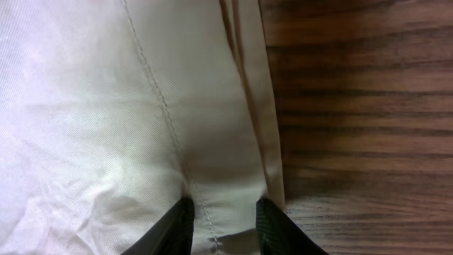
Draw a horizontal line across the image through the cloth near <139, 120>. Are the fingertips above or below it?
below
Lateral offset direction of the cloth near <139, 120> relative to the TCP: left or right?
left
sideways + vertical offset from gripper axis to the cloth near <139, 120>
left: 1.2 inches; up: 1.5 inches
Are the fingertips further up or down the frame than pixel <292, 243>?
up
